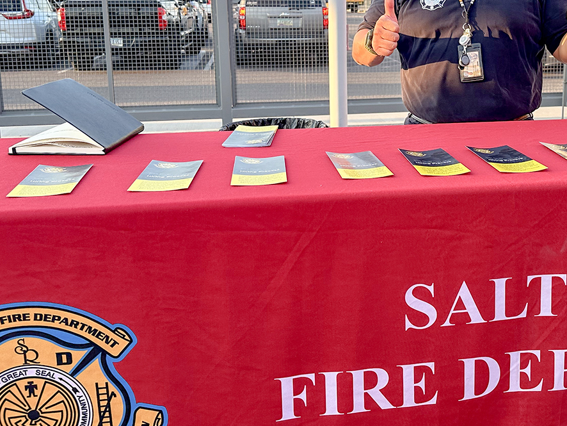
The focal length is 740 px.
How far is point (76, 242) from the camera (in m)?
1.269
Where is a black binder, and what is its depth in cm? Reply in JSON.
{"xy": [86, 111], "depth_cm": 165.2}
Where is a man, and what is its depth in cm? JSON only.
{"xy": [473, 16], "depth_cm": 224.4}
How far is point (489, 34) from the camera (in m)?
2.231
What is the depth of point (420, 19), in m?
2.285
